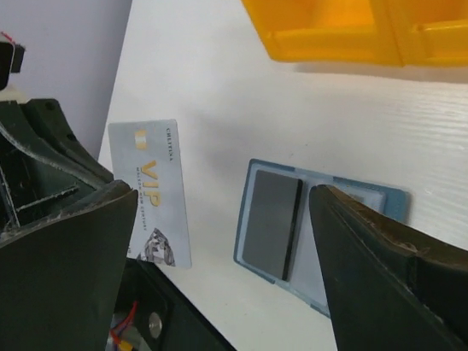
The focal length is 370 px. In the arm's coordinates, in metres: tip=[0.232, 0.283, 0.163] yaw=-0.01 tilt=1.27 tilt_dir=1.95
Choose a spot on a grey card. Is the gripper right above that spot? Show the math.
Grey card: pixel (143, 141)
Spot straight below the gripper: (402, 204)
Offset right in the picture ≈ -0.075 m
Offset up in the picture ≈ 0.033 m
Picture right, in the arm's axes = (cos(yaw), sin(yaw)) = (cos(-0.01), sin(-0.01)) = (1.000, -0.010)
Picture up, in the arm's axes = (-sin(yaw), cos(yaw)) = (0.010, 1.000)
Move = offset right × picture right + offset up × picture up = -0.075 × (1.000, -0.010) + 0.033 × (0.010, 1.000) = (-0.075, 0.034) m
Target = tip + move = (0.232, 0.283) + (-0.075, 0.034) = (0.157, 0.317) m
Distance to move = √((-0.075)² + 0.034²) = 0.082 m
Lined up (within 0.02 m)? 0.082 ≥ 0.02, so no
